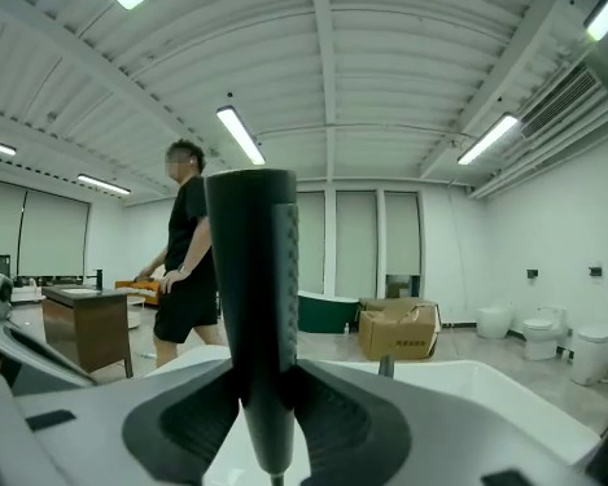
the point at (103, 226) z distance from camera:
3.49 m.
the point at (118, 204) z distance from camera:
3.92 m.
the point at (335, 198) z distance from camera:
3.94 m.
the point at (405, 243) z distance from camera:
3.76 m.
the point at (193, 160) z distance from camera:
1.07 m.
